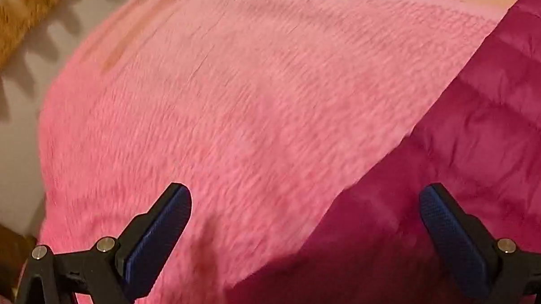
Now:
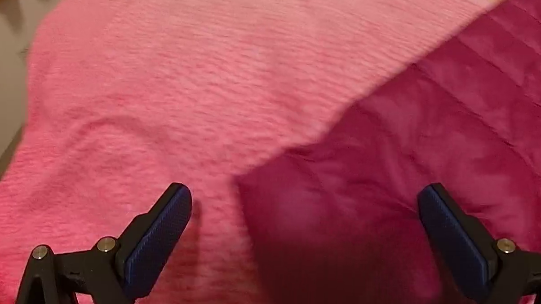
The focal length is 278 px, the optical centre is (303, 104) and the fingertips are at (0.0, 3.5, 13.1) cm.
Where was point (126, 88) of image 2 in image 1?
[123, 179]
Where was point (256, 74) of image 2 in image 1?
[240, 163]
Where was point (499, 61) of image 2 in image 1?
[516, 101]
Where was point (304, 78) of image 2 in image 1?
[290, 164]
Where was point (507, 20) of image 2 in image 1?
[518, 36]
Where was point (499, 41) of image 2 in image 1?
[513, 70]
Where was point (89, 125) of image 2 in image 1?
[96, 219]
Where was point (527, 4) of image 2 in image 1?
[538, 6]
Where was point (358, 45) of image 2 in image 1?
[348, 108]
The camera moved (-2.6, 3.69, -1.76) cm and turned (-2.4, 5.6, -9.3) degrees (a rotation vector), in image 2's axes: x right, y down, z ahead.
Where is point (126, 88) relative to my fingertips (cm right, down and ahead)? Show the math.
In image 1: (123, 179)
Lens distortion: too large to triangulate
Estimated depth ≈ 17.0 cm
Right of the camera ≈ -12.7 cm
Down from the camera ≈ -1.1 cm
Offset = (right, down, depth) - fingertips = (-12.7, -1.1, 17.0) - (0.0, 3.5, 13.1) = (-12.7, -4.6, 3.9) cm
Between the fingers? no
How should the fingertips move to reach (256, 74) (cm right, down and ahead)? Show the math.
In image 1: (240, 163)
Lens distortion: small
Without the rotation = (240, 163) rotated by (2.4, -5.6, 9.3) degrees = (203, 139)
Parallax in y = 139 - 74 = 65 px
Pixels from centre = 139 - 104 = 35 px
Depth = (focal length * move down - pixels from centre * move ahead) / parallax = (278 * 3.69 - 35 * (-1.76)) / 65 = (1025.82 - (-61.6)) / 65 = 1087.42 / 65 = 16.7 cm
Right of the camera = (x - centre x) * depth / focal length = (256 - 303) * 16.7 / 278 = -2.8 cm
Down from the camera = (y - centre y) * depth / focal length = (74 - 104) * 16.7 / 278 = -1.8 cm
Offset = (right, down, depth) - fingertips = (-2.8, -1.8, 16.7) - (0.0, 3.5, 13.1) = (-2.8, -5.3, 3.6) cm
Between the fingers? no
